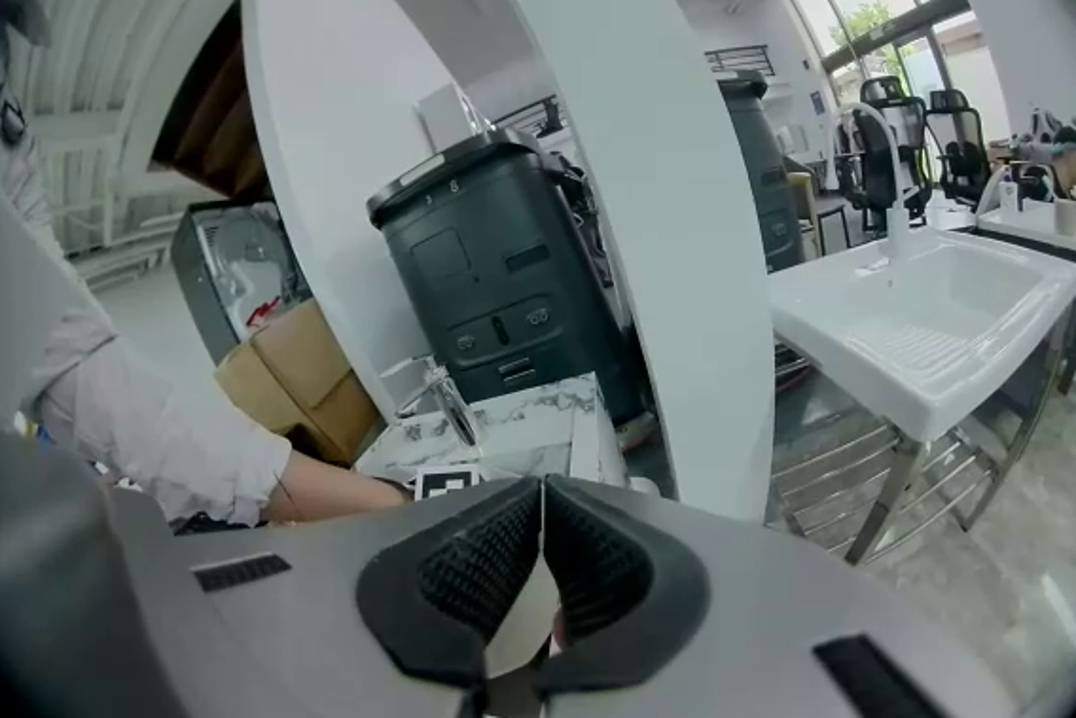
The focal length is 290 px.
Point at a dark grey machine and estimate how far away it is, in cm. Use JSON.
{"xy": [501, 279], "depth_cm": 76.2}
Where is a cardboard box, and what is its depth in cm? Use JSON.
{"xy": [290, 377], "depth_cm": 65.3}
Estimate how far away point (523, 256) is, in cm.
73.9
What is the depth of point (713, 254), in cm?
36.2
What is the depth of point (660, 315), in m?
0.41
